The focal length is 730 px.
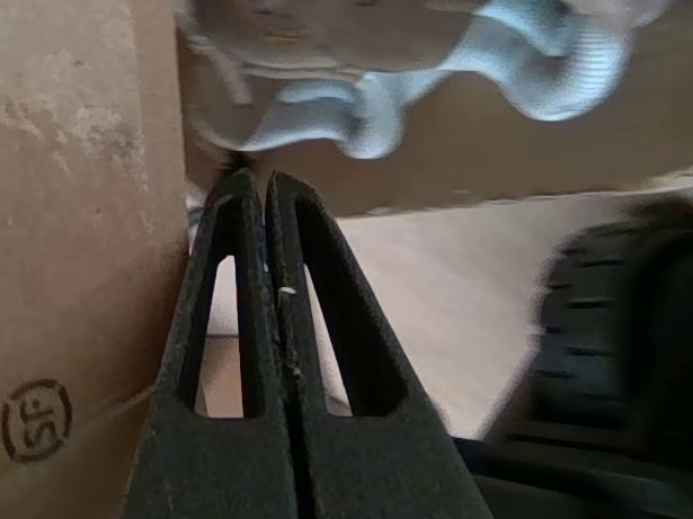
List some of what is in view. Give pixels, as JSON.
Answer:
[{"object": "shoes", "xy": [378, 26]}, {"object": "stamped cardboard panel", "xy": [28, 204]}]

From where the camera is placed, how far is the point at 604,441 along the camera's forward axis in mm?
390

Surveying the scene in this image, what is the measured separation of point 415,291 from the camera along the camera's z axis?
2.525ft

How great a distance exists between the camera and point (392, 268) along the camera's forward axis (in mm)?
756

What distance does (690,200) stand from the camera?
1.503ft

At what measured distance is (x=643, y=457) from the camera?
373mm

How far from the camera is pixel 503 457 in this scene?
1.299 feet

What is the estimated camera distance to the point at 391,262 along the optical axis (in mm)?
745

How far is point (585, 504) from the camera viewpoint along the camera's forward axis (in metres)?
0.35
